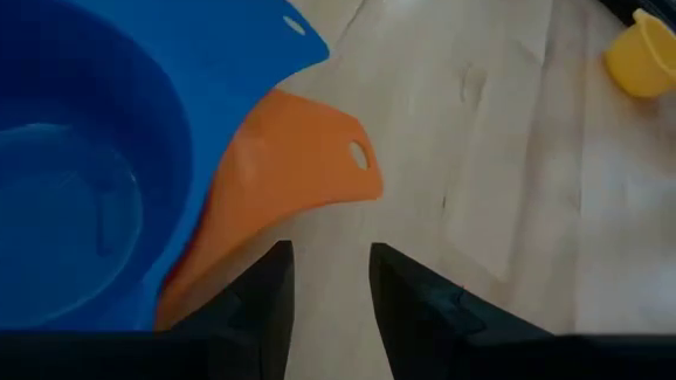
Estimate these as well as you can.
do i go right to grab the yellow cup seen at (642, 55)? True or false?

True

how far do the fingers have to go forward to get to the yellow cup seen at (642, 55)

~8.9 in

Homework: given the wrist camera view, must the robot's hand move up or down to point directly at the yellow cup seen at (642, 55)?

Up

